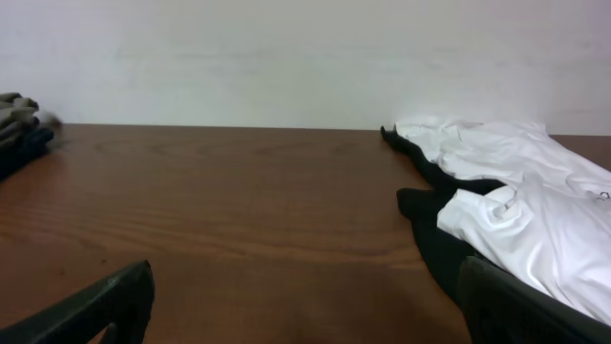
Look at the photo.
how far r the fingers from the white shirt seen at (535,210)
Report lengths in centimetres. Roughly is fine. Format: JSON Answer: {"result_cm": 33}
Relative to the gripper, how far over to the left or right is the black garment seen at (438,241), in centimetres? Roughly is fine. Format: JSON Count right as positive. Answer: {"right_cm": 15}
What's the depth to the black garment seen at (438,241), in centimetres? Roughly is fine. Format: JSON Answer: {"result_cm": 34}
